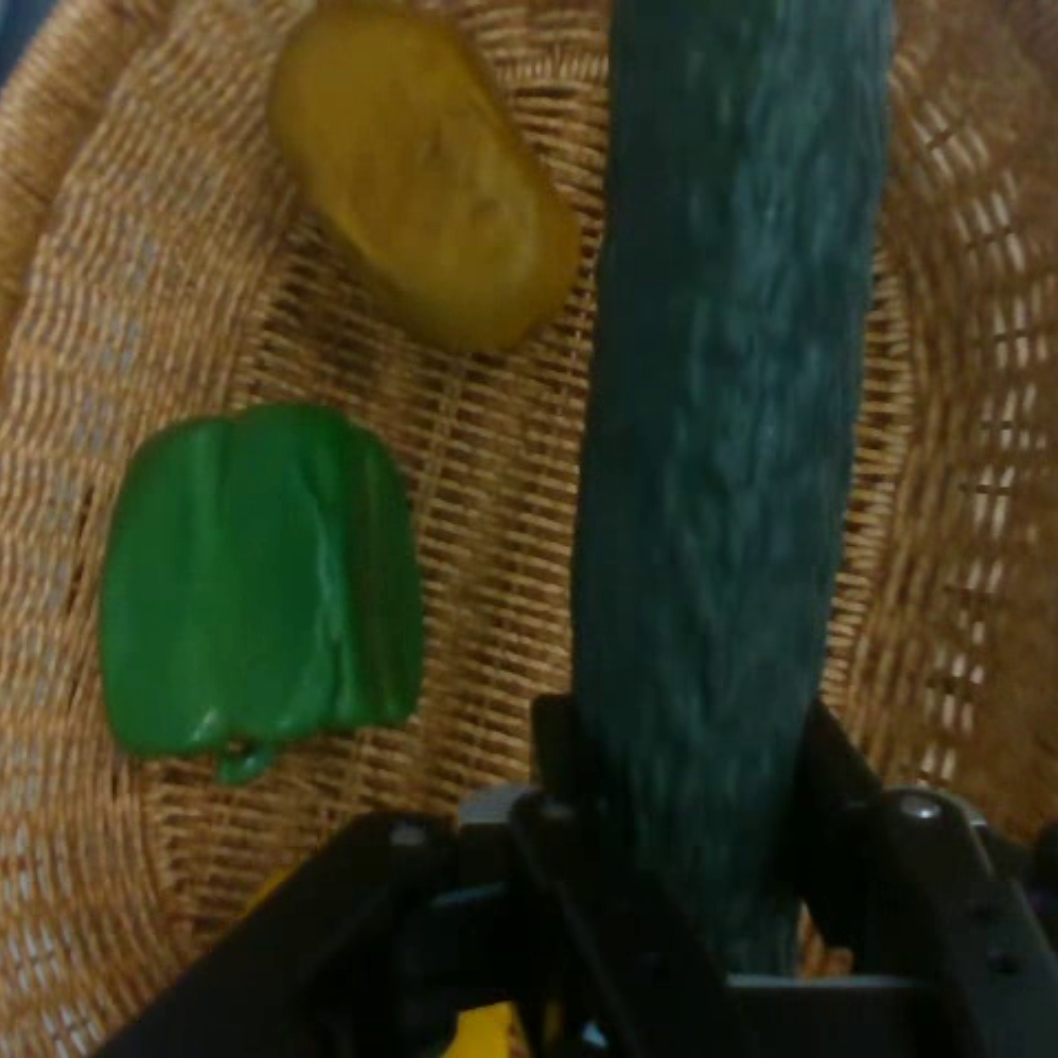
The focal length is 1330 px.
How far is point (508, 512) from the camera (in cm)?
33.8
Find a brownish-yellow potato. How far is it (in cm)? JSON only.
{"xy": [419, 175], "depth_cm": 29.4}
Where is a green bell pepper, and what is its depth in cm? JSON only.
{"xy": [263, 583], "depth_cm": 28.9}
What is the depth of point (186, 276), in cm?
36.0
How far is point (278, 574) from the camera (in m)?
0.289
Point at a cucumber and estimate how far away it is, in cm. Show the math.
Position in the image: (735, 441)
Endpoints: (580, 469), (846, 488)
Apparent span = √((846 - 580)² + (488 - 469)²) = 267 px
Real span ≈ 2.9 cm
Depth = focal length · real span / apparent span = 1330 · 2.9 / 267 = 14.4 cm
